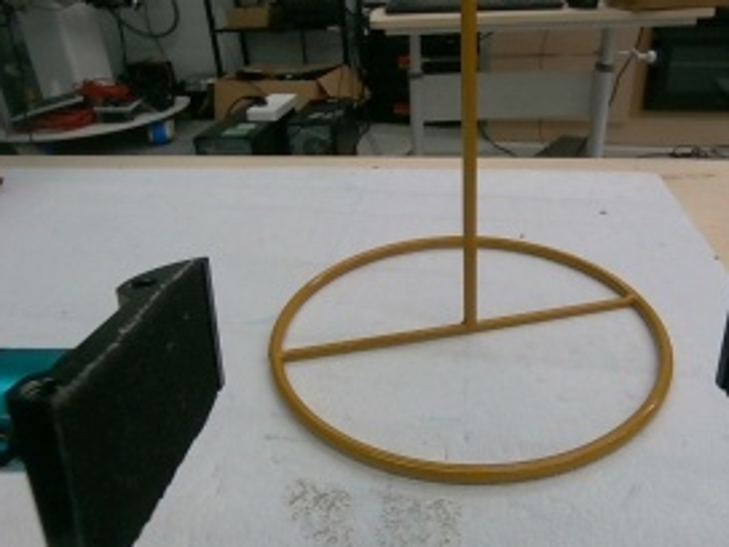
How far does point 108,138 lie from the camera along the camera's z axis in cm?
290.3

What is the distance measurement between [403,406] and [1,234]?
0.968ft

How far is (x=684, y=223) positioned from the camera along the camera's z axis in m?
0.314

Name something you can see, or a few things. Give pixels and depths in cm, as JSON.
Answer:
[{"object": "desk", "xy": [510, 22], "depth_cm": 129.3}]

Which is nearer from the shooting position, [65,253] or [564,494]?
[564,494]

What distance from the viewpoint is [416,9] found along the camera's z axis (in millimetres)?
1443

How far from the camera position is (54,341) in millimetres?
259

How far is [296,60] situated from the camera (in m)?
3.243

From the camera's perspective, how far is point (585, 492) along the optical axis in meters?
0.165

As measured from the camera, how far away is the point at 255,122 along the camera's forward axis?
1.657m

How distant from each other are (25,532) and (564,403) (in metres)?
0.170

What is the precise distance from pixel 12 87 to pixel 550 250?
10.547ft

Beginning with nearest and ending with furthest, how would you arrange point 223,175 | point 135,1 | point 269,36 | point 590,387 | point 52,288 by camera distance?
point 590,387
point 52,288
point 223,175
point 135,1
point 269,36

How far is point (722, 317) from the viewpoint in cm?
23.3

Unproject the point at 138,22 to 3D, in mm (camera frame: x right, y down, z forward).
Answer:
(-1233, -1375, 3248)

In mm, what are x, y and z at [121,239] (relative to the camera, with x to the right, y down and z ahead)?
(-140, -20, 349)

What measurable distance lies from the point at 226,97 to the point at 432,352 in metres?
2.732

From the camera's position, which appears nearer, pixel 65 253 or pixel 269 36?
pixel 65 253
